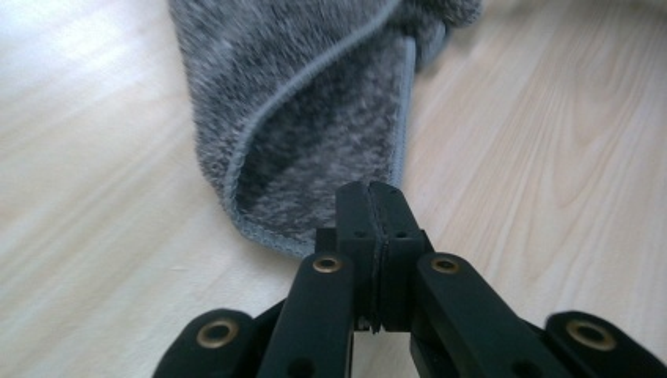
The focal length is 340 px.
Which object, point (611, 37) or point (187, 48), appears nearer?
point (187, 48)

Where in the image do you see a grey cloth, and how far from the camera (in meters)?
[313,103], 0.147 meters

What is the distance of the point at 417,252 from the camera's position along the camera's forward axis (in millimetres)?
78

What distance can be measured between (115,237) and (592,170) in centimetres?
20.7

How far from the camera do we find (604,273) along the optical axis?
5.32 inches

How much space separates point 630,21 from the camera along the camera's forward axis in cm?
23.2

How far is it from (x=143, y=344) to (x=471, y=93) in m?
0.18

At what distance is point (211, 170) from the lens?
11.1cm

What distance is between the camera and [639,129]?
0.18 meters

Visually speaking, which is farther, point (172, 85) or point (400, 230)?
point (172, 85)

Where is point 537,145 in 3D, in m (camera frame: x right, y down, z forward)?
(0.099, -0.021, 0.166)

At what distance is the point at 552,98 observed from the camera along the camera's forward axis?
0.605 ft

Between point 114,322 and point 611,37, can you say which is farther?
point 611,37

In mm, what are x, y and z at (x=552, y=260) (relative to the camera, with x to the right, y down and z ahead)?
(88, 28, 136)

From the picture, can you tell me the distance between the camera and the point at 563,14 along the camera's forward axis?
0.23m

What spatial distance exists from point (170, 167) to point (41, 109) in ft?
0.22

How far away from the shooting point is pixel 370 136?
146 mm

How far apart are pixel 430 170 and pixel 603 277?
7.9 cm
